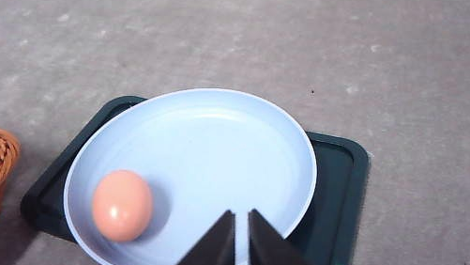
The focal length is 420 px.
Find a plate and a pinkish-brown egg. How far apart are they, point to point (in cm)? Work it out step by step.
Plate: pixel (214, 151), depth ≈ 38.1 cm
Pinkish-brown egg: pixel (122, 201), depth ≈ 30.4 cm
Offset across the image ≈ 6.8 cm
Depth offset = 38.1 − 30.4 = 7.7 cm
Distance = √(offset across the image² + depth offset²) = √(6.8² + 7.7²) = 10.3 cm
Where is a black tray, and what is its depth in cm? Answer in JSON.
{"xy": [326, 231], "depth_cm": 32.0}
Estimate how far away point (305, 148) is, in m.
0.35
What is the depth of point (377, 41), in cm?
50.9
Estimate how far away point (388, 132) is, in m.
0.40
